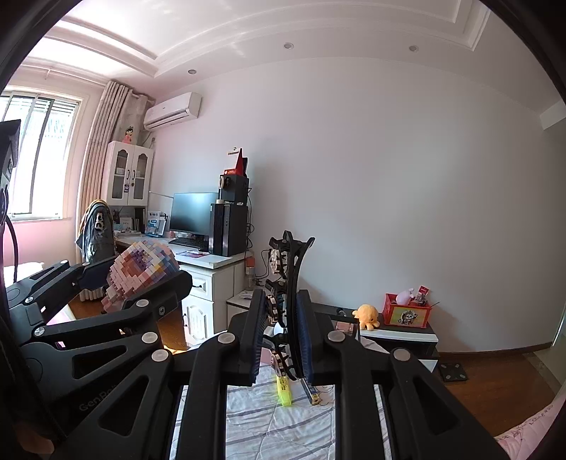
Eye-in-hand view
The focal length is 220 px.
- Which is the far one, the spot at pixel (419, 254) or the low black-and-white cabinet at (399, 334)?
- the spot at pixel (419, 254)
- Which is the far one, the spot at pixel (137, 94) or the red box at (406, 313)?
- the spot at pixel (137, 94)
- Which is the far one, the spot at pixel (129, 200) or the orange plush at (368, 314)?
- the spot at pixel (129, 200)
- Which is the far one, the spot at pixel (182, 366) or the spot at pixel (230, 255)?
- the spot at pixel (230, 255)
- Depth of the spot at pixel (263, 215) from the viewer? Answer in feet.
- 5.6 ft
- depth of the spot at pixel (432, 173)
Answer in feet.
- 4.2 ft
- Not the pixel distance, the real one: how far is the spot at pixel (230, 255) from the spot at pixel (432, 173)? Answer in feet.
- 5.3 ft
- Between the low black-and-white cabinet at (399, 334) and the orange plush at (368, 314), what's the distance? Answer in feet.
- 0.8 ft
